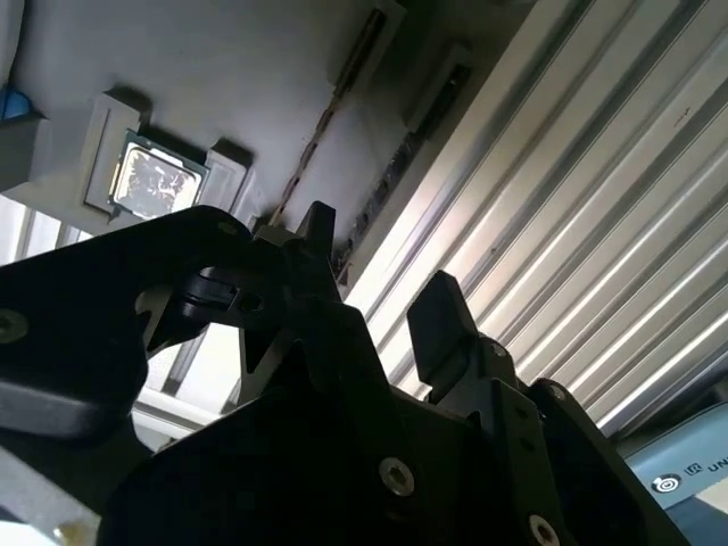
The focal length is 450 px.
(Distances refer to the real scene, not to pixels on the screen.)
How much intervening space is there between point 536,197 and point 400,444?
183mm

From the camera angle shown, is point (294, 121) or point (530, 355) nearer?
point (294, 121)

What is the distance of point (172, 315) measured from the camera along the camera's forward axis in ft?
0.31

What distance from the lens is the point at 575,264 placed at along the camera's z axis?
0.24m

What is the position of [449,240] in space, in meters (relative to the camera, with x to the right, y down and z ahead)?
(0.044, -0.016, 0.231)

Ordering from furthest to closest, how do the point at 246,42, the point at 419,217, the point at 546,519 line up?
the point at 419,217 → the point at 246,42 → the point at 546,519

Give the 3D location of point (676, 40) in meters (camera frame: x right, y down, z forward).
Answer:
(0.132, -0.098, 0.187)

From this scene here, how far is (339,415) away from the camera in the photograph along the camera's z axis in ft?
0.24

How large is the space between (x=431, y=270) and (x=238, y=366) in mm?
130

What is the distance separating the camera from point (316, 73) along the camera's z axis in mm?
184

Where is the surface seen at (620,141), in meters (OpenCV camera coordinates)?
(0.120, -0.061, 0.207)

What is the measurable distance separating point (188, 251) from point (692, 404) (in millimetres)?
328

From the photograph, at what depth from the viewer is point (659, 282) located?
0.801ft

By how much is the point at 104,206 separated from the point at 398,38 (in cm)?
15.0

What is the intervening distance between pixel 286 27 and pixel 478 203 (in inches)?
4.58

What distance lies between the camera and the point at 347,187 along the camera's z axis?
20.7cm

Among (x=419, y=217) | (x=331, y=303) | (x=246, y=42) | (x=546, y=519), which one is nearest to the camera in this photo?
(x=546, y=519)

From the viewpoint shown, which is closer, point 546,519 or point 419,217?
point 546,519

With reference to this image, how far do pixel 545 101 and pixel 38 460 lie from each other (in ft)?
0.70

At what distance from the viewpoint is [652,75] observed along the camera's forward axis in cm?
19.4

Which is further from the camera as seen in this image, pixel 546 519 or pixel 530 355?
pixel 530 355

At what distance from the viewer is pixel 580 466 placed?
0.307ft

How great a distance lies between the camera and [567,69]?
0.19 m
